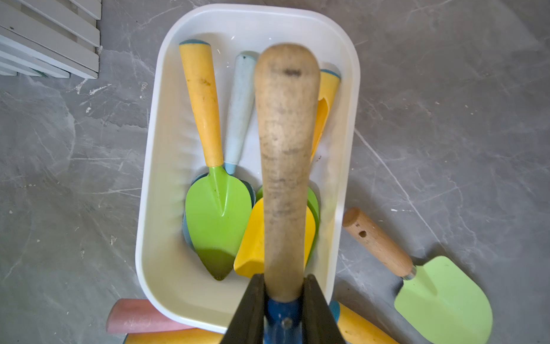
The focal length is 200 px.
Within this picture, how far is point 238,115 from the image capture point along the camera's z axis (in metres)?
0.20

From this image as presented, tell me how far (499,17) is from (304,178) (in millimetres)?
298

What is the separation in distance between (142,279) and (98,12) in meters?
0.29

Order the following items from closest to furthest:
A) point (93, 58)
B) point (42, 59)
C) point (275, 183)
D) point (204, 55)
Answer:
point (275, 183), point (204, 55), point (42, 59), point (93, 58)

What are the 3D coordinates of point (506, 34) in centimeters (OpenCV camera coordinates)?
(24.0, -13.4, 20.3)

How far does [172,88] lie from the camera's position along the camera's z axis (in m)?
0.18

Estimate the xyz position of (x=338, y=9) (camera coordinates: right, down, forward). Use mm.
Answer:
(69, -167, 217)

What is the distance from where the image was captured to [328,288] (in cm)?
15.8

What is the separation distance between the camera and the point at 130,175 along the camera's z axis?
9.46 inches

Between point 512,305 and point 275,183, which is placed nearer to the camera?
point 275,183

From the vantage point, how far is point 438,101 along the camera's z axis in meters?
0.21

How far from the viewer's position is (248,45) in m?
0.19

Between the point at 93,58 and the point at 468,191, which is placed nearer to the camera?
the point at 468,191

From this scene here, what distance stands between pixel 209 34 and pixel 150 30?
11.3 cm

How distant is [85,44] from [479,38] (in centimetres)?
43.3

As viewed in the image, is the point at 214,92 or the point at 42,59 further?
the point at 42,59

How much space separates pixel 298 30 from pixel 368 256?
21.7cm

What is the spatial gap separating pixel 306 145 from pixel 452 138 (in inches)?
8.86

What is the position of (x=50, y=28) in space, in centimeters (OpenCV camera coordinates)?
(-22.1, -13.1, 19.7)

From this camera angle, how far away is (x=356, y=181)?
0.21 metres

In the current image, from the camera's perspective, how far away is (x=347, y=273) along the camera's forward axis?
0.22m

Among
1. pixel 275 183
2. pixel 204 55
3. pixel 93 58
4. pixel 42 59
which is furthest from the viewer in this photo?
pixel 93 58

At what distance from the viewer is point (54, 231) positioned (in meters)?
0.25
